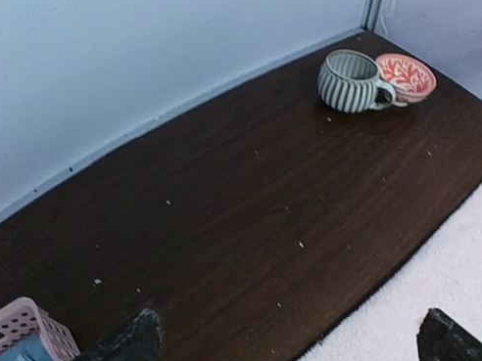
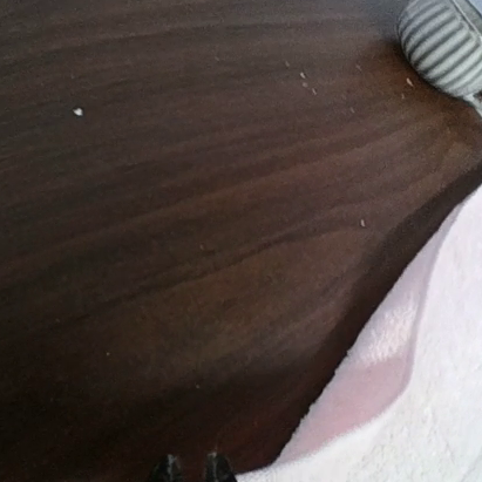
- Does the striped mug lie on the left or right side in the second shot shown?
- right
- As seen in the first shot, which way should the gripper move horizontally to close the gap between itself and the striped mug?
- right
